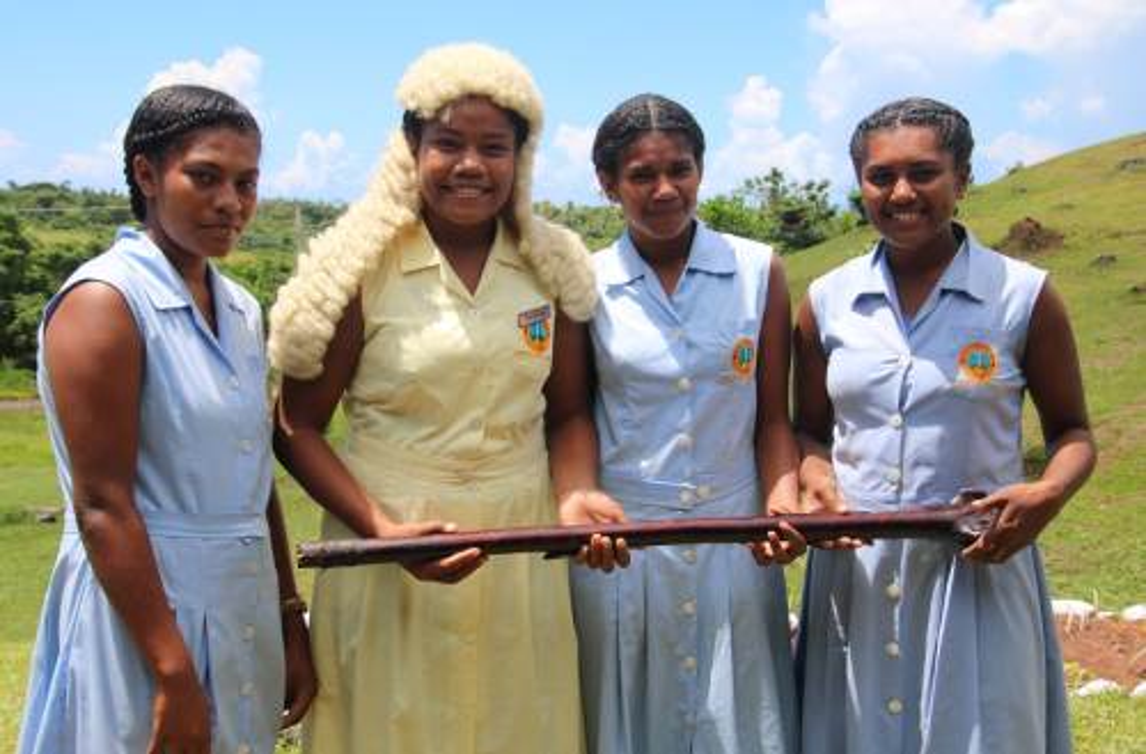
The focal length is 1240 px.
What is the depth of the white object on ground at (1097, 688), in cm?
591.0
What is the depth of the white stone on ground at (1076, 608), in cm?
755.5
